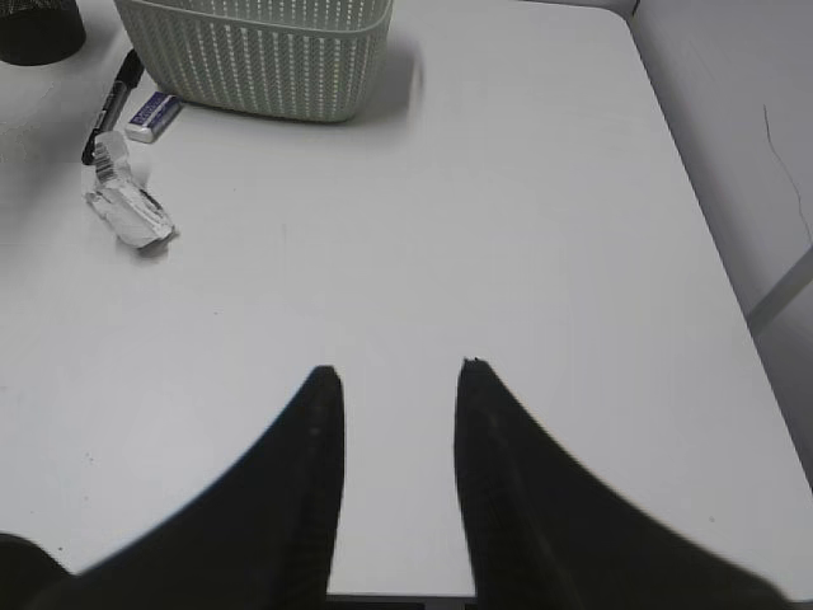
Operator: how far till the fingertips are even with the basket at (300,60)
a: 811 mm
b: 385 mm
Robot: b
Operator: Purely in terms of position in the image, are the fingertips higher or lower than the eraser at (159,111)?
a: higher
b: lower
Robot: b
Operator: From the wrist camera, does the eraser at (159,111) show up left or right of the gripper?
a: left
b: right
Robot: a
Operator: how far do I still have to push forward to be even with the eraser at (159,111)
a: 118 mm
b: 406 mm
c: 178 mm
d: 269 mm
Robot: b
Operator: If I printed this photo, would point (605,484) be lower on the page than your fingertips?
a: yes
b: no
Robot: a
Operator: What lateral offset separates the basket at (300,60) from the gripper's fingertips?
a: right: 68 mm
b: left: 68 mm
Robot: b
